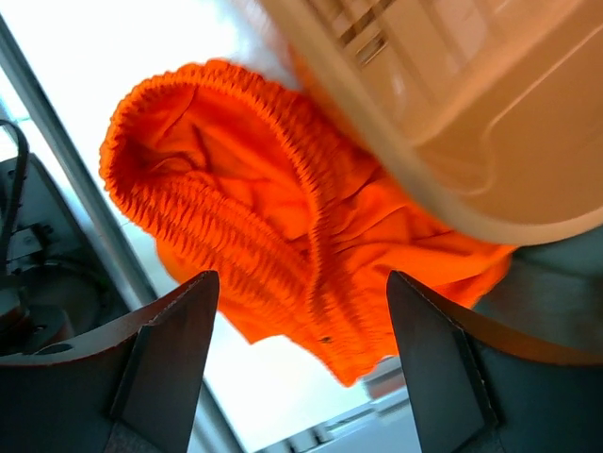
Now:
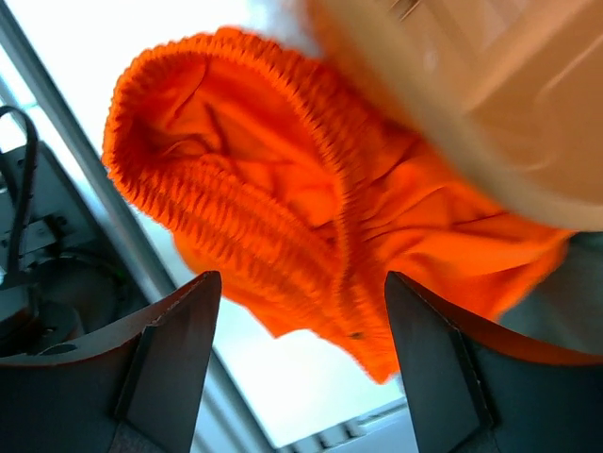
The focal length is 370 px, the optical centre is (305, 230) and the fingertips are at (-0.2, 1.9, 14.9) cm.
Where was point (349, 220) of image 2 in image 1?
[322, 234]
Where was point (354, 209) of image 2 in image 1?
[326, 224]
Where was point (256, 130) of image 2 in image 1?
[238, 151]
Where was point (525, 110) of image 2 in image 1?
[473, 141]
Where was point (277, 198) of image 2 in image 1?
[256, 213]
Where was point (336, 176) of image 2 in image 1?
[311, 195]
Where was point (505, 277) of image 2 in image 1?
[460, 287]
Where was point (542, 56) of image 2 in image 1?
[488, 96]
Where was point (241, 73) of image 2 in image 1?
[229, 101]
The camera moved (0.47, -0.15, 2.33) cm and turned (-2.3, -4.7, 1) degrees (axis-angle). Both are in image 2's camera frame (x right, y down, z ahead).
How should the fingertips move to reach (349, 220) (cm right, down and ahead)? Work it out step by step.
Match in image 1: (322, 234)
Lens distortion: small
Without the rotation = (322, 234) rotated by (2.3, 4.7, -1) degrees = (353, 219)
Shift in x = 353 - 349 = 4 px, too small to triangulate
Depth: about 20.2 cm
Right of the camera = (x - centre x) * depth / focal length = (349 - 305) * 20.2 / 370 = 2.4 cm
Down from the camera = (y - centre y) * depth / focal length = (220 - 230) * 20.2 / 370 = -0.5 cm
Offset = (right, down, depth) - fingertips = (2.4, -0.5, 20.2) - (-0.2, 1.9, 14.9) = (2.6, -2.4, 5.3) cm
Between the fingers? no
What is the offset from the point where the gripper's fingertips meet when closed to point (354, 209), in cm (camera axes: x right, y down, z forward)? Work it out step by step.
Match in image 1: (326, 224)
Lens distortion: small
Without the rotation = (326, 224) rotated by (2.3, 4.7, -1) degrees = (356, 208)
Shift in x = 356 - 354 = 2 px, too small to triangulate
Depth: about 20.4 cm
Right of the camera = (x - centre x) * depth / focal length = (354 - 305) * 20.4 / 370 = 2.7 cm
Down from the camera = (y - centre y) * depth / focal length = (209 - 230) * 20.4 / 370 = -1.2 cm
Offset = (right, down, depth) - fingertips = (2.7, -1.2, 20.4) - (-0.2, 1.9, 14.9) = (2.9, -3.1, 5.5) cm
Between the fingers? no
